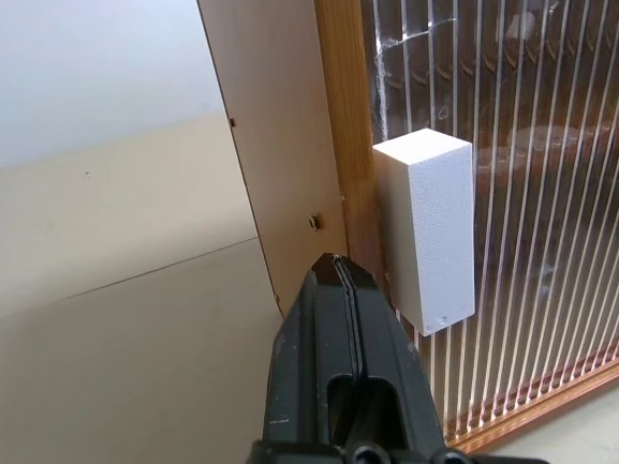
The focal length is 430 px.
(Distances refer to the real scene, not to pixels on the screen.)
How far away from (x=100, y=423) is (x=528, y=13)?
249 mm

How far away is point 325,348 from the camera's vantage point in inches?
2.76

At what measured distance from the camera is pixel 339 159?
0.317 ft

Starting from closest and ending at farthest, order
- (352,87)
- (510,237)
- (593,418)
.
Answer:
(352,87) → (510,237) → (593,418)

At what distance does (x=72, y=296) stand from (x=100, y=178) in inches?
8.85

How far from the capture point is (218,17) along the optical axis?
0.525 ft

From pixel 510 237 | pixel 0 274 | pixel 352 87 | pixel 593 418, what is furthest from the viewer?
pixel 0 274

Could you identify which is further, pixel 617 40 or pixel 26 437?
pixel 26 437

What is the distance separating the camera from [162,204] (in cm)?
40.6

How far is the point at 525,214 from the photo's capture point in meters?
0.127

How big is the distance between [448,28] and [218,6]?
0.097 m

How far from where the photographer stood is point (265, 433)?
0.201 feet

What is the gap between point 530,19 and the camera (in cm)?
10.0

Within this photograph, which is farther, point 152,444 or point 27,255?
point 27,255

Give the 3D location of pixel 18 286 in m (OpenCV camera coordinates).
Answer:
(-0.229, 0.043, 0.327)

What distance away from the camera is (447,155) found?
9.2 centimetres

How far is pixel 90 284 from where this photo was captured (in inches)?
12.48

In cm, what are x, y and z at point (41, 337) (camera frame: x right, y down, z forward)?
(-17.9, 7.0, 27.8)

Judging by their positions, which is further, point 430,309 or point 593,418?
point 593,418

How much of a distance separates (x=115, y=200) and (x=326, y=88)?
0.393 meters

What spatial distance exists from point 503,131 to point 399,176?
39mm

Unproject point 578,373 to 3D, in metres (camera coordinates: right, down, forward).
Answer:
(0.124, 0.066, 0.193)

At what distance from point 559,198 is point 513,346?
0.193ft
